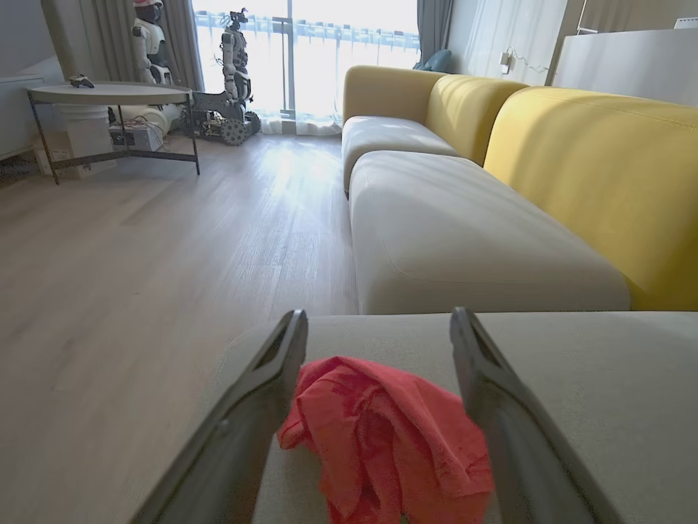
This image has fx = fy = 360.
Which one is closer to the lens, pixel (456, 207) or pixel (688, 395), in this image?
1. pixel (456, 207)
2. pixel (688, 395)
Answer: 2. pixel (688, 395)
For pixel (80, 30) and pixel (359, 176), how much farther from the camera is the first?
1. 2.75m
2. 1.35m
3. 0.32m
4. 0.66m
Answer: 2. 1.35m
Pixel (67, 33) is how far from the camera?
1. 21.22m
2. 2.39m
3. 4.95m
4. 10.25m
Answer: 2. 2.39m
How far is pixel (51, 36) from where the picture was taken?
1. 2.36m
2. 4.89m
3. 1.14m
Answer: 1. 2.36m
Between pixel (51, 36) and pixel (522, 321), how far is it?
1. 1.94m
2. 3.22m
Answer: 2. 3.22m
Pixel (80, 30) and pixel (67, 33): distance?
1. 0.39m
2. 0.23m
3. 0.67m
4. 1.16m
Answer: 1. 0.39m
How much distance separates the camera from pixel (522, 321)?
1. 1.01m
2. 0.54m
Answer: 2. 0.54m
